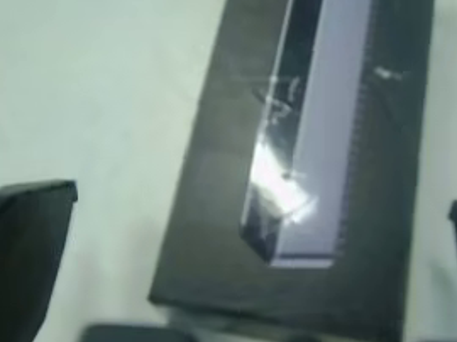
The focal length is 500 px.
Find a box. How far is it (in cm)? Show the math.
Position in the image: (288, 231)
Edges: (197, 118), (419, 140)
Size in pixels = √((419 - 197)² + (140 - 118)²) = 223 px
Physical size ≈ 5.2 cm
Depth = focal length × physical size / size in pixels = 500 × 5.2 / 223 = 11.7 cm
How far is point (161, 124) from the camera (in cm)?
14.3
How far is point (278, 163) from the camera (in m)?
0.113
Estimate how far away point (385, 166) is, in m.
0.113
